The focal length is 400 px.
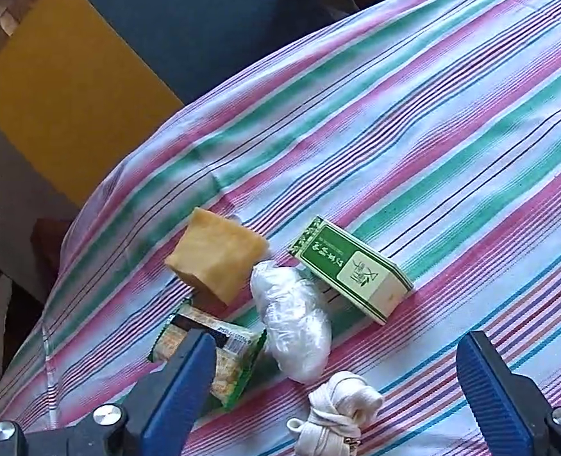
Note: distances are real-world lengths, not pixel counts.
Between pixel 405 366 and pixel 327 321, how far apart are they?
51 millimetres

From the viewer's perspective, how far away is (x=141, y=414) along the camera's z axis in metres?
0.078

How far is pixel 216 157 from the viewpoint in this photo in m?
0.375

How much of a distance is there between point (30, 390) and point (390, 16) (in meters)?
0.665

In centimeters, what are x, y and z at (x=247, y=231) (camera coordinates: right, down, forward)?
(-2.4, 0.3, 29.5)

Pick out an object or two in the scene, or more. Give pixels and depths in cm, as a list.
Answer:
- green box (353, 274): 21.1 cm
- yellow sponge block (216, 255): 28.9 cm
- snack packet (228, 351): 24.6 cm
- white plastic-wrapped wad (292, 313): 21.7 cm

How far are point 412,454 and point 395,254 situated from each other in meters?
0.120

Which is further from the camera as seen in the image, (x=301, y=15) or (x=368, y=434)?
(x=301, y=15)

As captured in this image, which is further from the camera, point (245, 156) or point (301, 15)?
point (301, 15)

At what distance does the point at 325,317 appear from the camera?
219 mm

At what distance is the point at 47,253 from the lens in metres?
0.864

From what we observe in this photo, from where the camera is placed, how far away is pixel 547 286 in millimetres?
168

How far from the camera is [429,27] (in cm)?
32.5

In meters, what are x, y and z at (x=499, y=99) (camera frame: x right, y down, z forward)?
(0.155, -0.094, 0.243)

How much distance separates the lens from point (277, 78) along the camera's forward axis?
374mm

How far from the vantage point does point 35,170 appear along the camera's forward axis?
844 mm

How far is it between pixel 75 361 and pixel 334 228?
0.358m

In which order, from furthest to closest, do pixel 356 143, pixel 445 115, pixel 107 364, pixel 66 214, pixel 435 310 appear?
1. pixel 66 214
2. pixel 107 364
3. pixel 356 143
4. pixel 445 115
5. pixel 435 310
